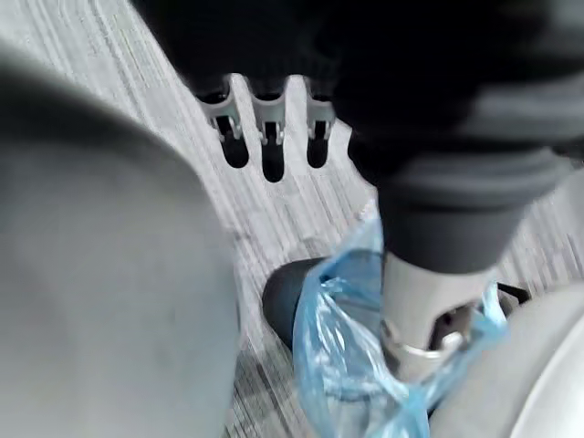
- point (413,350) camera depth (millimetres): 76
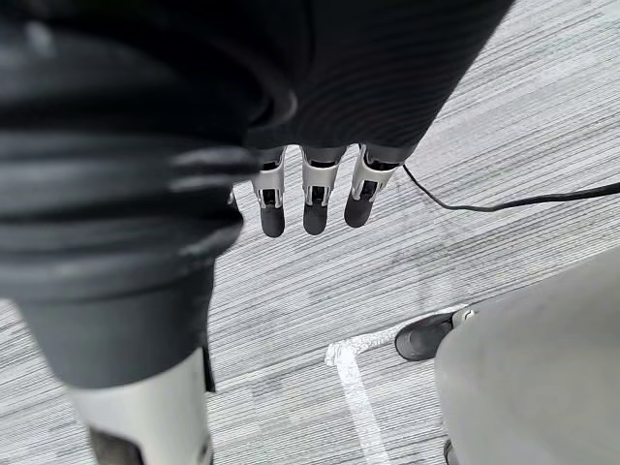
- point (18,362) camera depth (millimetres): 841
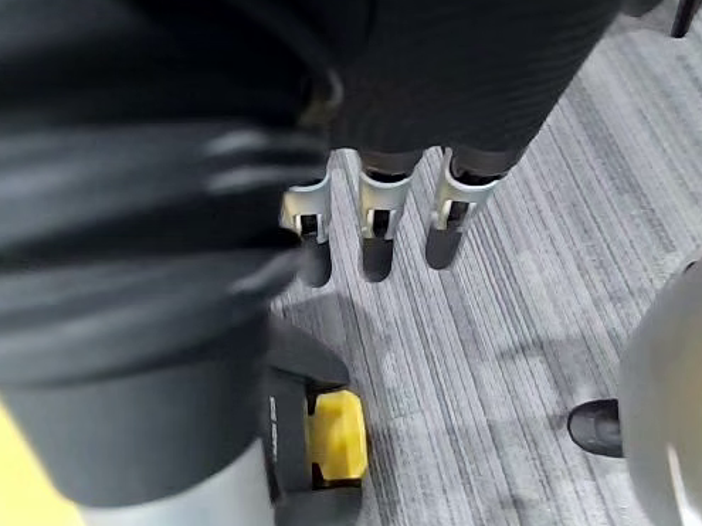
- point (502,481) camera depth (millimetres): 529
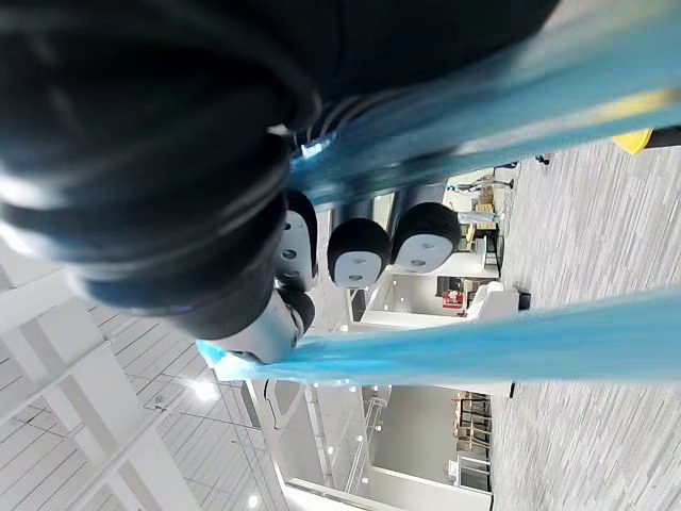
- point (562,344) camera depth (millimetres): 74
